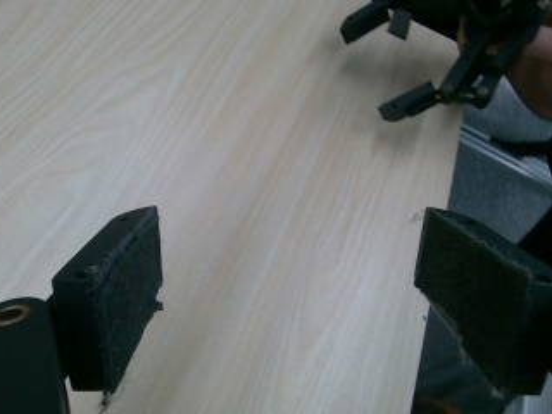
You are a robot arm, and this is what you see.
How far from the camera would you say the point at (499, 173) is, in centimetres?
141.3
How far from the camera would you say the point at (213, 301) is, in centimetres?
21.3
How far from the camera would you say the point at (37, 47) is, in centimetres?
26.3
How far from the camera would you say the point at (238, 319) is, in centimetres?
21.3
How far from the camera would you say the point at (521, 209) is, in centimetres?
136.3
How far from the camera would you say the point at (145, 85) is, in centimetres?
27.4
